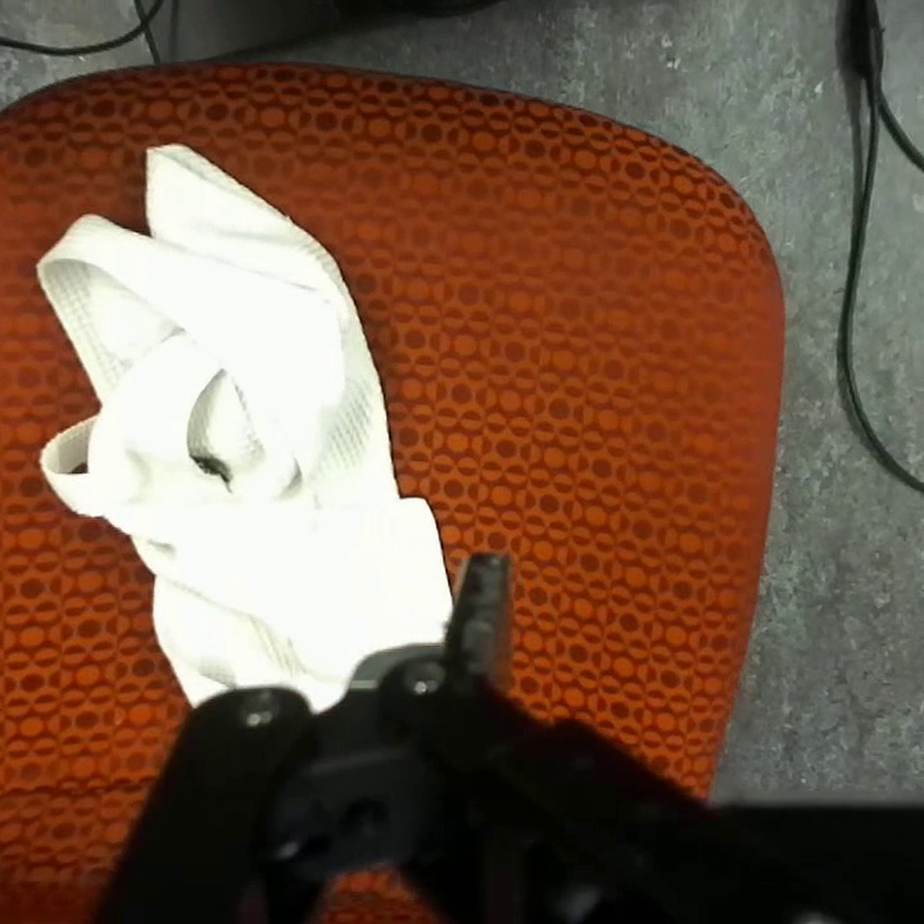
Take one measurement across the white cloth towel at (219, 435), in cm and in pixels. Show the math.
Physical span ≈ 17.6 cm
Opposite edges: (59, 495), (377, 377)
Apparent span = √((377 − 59)² + (495 − 377)²) = 339 px
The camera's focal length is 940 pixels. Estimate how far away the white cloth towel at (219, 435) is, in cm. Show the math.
Depth = focal length × physical span ÷ apparent span = 940 × 17.6 ÷ 339 = 48.8 cm
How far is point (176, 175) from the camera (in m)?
0.500
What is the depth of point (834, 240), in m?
1.034
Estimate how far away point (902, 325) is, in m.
1.057
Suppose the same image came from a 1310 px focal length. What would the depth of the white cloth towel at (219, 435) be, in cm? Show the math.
Depth = focal length × physical span ÷ apparent span = 1310 × 17.6 ÷ 339 = 68.0 cm
